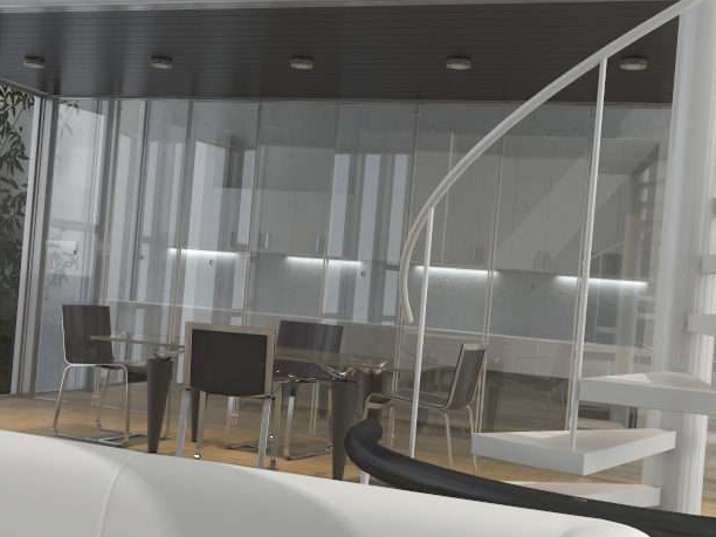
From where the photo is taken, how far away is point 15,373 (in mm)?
9077

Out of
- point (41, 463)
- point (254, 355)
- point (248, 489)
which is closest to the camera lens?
point (248, 489)

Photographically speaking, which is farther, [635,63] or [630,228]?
[630,228]

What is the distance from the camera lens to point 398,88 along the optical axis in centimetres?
767

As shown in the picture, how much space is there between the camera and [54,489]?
260cm

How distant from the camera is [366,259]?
819cm

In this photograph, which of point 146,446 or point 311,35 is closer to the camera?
point 311,35

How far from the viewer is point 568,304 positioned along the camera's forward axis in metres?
7.68

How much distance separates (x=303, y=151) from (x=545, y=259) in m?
2.13

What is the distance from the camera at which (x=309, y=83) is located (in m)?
7.74

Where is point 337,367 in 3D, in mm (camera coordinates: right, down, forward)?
(-165, 792, 8241)

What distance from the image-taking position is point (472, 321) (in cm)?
793

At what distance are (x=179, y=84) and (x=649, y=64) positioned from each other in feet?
12.0

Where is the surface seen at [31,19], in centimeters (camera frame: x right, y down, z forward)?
(-202, -154, 637)

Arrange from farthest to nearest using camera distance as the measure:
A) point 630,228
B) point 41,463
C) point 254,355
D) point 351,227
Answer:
point 351,227 → point 630,228 → point 254,355 → point 41,463

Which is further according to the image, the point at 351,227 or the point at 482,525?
the point at 351,227

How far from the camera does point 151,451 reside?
683 cm

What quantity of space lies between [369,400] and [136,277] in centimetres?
312

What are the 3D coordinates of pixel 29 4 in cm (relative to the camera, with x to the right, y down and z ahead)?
(-191, -154, 601)

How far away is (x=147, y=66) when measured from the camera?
7534mm

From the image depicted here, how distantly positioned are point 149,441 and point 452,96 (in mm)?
3364

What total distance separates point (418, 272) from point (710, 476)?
2.56 m

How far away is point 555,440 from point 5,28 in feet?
16.6
